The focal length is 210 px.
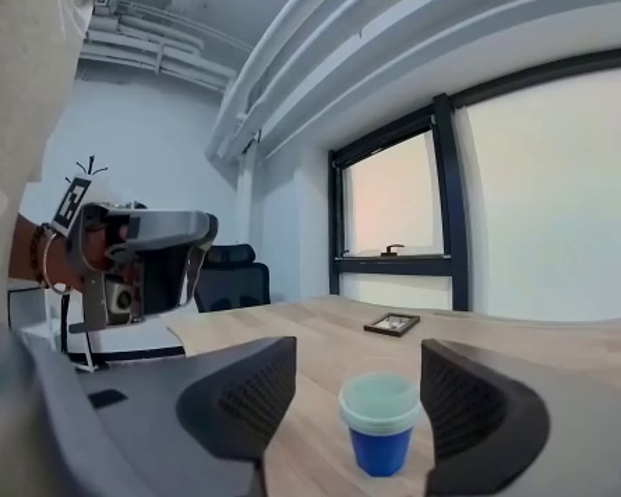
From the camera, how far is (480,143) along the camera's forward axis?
29.10 inches

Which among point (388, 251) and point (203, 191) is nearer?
point (388, 251)

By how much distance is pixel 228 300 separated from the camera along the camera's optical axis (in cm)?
124.5

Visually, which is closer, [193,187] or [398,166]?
[398,166]

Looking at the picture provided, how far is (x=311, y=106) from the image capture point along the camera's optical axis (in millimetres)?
1330

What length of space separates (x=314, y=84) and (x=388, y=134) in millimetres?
578

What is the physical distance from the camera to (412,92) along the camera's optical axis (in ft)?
2.74

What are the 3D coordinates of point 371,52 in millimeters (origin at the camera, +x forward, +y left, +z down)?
(817, -276, -1038)

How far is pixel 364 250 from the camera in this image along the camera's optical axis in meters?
1.40

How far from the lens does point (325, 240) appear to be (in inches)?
60.62

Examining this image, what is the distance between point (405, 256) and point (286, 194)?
3.306 ft

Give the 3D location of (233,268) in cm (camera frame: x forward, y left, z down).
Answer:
(138.5, 50.5, 13.4)

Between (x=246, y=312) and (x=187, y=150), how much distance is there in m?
1.95

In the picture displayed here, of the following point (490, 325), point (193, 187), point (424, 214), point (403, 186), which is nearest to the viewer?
point (490, 325)

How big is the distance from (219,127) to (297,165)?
0.76m

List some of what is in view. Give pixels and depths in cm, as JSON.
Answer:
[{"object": "cup", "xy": [381, 423], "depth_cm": 13.2}, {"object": "dark office chair", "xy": [230, 261], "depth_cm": 140.7}]

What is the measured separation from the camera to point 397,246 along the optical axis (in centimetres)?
117.5

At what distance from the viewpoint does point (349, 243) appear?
1.51 m
